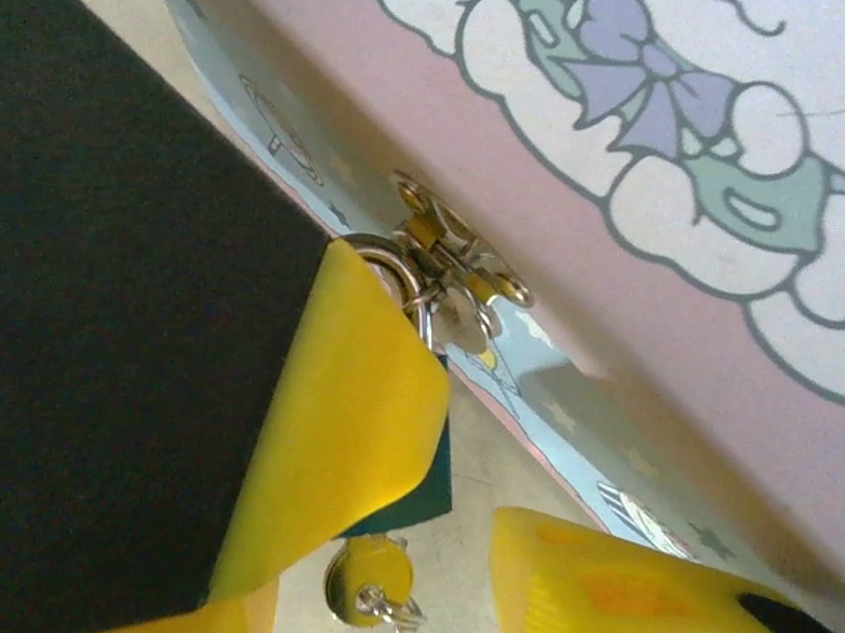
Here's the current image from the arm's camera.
**What's the approach distance from the fingertips to the metal hasp at pixel column 457, row 265? I need it in inches. Return JSON.**
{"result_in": 0.3}

**How much lateral travel brings the tool tip in line with the metal hasp at pixel column 457, row 265? I need it in inches. Return JSON. Positive means right.**
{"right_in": 0.4}

**What vertical jog, in the end effector's frame, puts the fingertips in line with the metal hasp at pixel column 457, row 265? I need it in inches. Return JSON. Positive means up.**
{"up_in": 1.7}

